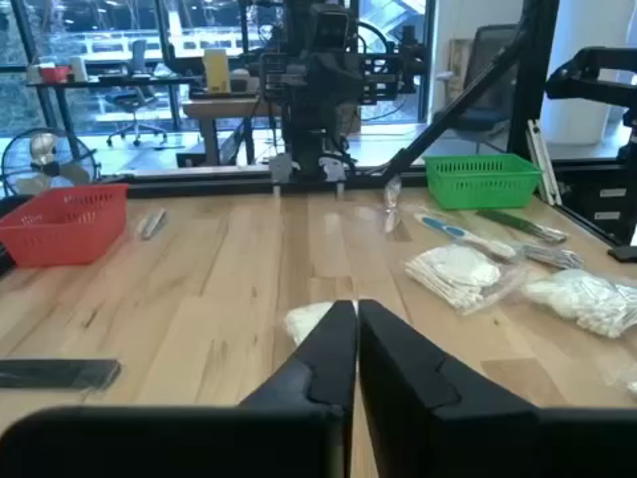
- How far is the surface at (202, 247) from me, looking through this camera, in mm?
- 557mm, roughly.
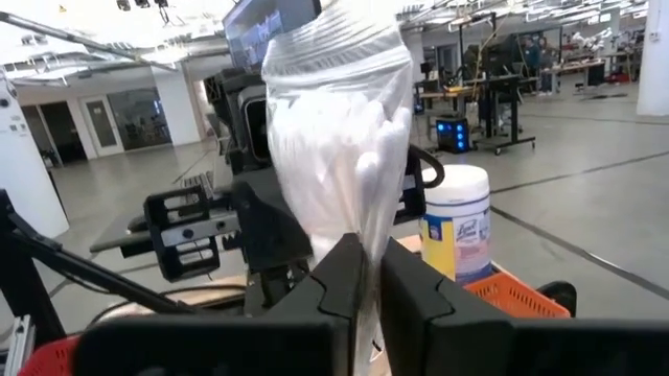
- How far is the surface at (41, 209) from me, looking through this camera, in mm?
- 3476mm, roughly.
